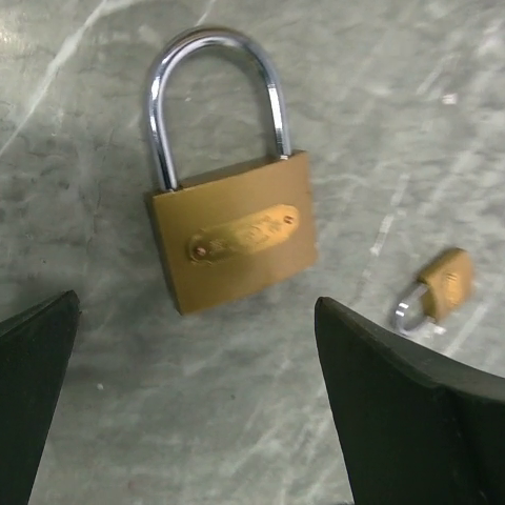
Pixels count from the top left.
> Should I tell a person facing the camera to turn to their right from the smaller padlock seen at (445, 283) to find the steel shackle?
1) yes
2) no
1) yes
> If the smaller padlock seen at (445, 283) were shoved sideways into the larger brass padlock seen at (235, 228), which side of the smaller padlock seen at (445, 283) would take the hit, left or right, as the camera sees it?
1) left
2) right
1) left
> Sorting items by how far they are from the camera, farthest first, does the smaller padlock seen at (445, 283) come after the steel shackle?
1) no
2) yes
1) no
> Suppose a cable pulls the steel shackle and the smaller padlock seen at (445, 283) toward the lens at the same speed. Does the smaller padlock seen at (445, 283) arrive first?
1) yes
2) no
2) no
